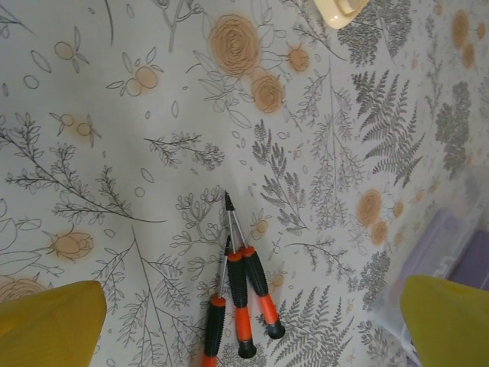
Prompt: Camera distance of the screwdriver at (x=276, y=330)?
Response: 25.7 centimetres

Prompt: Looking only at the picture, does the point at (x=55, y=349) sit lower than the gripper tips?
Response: Yes

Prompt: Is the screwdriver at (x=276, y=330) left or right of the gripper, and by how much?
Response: Right 2.3 centimetres

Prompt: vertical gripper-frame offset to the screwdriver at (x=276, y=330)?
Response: Down 15.5 centimetres

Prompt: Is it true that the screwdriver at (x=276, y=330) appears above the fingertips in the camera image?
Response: No

